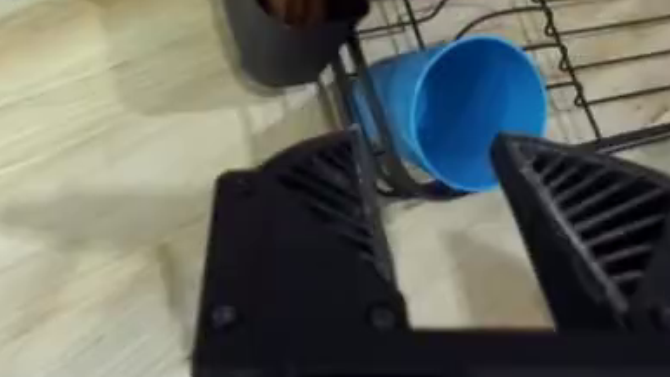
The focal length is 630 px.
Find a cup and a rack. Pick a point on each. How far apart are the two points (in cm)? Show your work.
Cup: at (460, 87), depth ≈ 36.1 cm
Rack: at (639, 21), depth ≈ 50.3 cm
Difference across the image ≈ 19.1 cm
Depth difference = 50.3 - 36.1 = 14.2 cm
Distance = sqrt(difference across the image^2 + depth difference^2) = sqrt(19.1^2 + 14.2^2) = 23.8 cm
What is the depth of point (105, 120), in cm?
37.9
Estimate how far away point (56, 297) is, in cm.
34.3
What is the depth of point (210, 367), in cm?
10.7
